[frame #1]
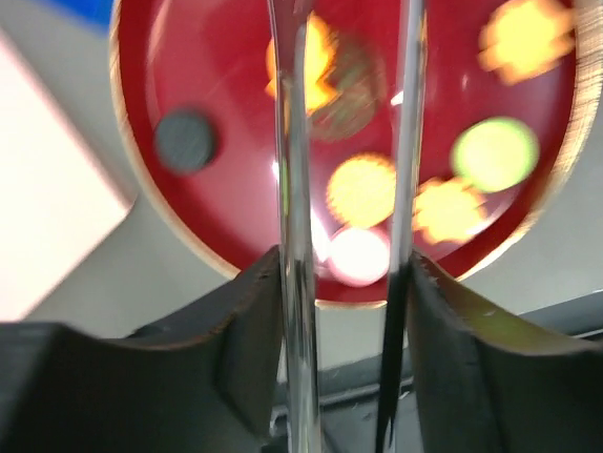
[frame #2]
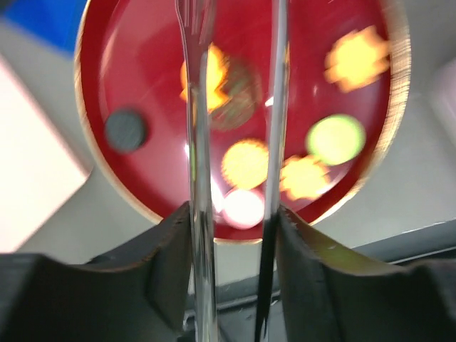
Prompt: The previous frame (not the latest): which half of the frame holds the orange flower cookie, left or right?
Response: Right

